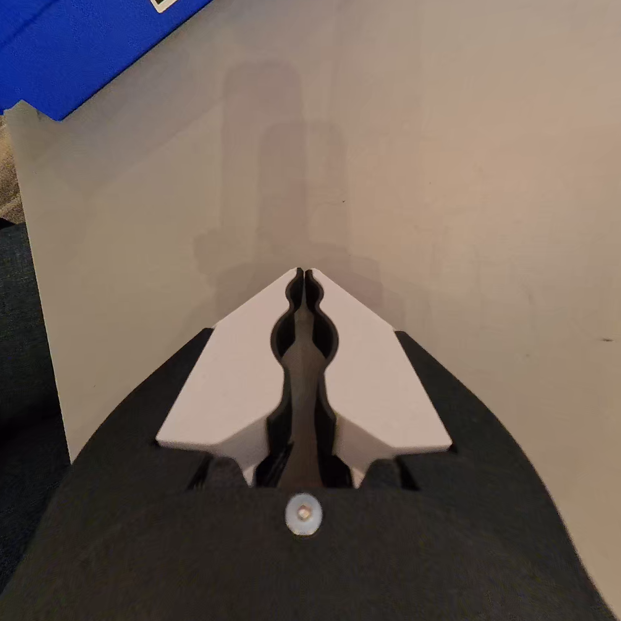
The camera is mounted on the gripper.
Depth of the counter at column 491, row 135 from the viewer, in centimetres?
14.6 centimetres or so.
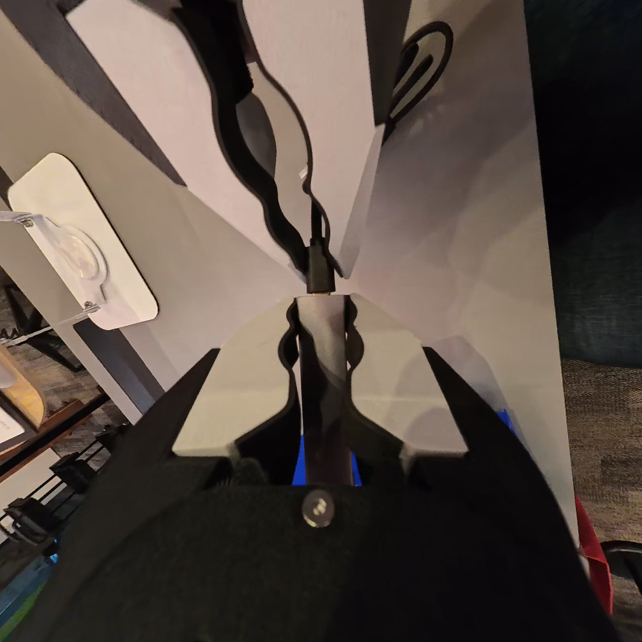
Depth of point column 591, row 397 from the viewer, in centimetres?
95.0 centimetres or so.
